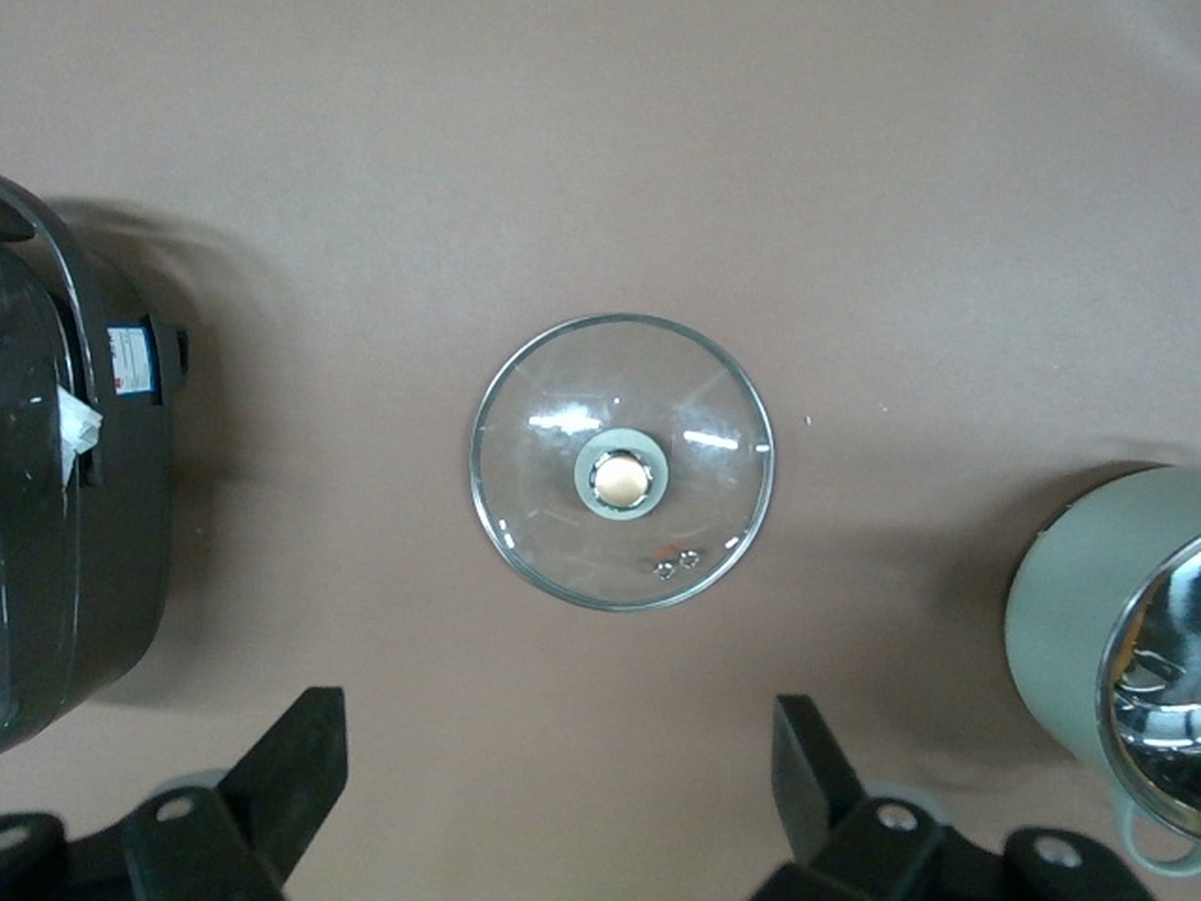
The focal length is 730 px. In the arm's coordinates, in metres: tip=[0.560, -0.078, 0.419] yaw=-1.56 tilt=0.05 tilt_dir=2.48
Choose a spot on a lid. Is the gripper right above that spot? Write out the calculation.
Lid: pixel (622, 462)
Spot straight below the gripper: (606, 483)
Offset right in the image ≈ 0.011 m
Offset up in the image ≈ 0.014 m
Image right, in the arm's axes = (cos(yaw), sin(yaw)) = (cos(-1.56), sin(-1.56)) = (0.011, -1.000)
Image up, in the arm's axes = (-sin(yaw), cos(yaw)) = (1.000, 0.011)
Move = offset right × image right + offset up × image up = 0.011 × (0.011, -1.000) + 0.014 × (1.000, 0.011) = (0.014, -0.011) m
Goal = tip + move = (0.560, -0.078) + (0.014, -0.011) = (0.574, -0.089) m
Length of the move = √(0.014² + (-0.011)²) = 0.018 m
Lined up (within 0.02 m)? 0.018 < 0.02, so yes
